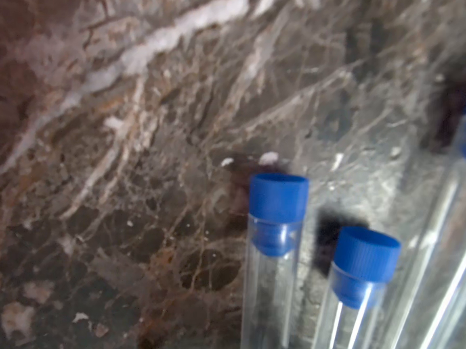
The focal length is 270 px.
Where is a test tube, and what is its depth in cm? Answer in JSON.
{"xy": [263, 339], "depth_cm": 9.5}
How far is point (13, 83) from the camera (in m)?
0.076
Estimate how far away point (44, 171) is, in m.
0.083
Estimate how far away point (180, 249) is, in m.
0.088
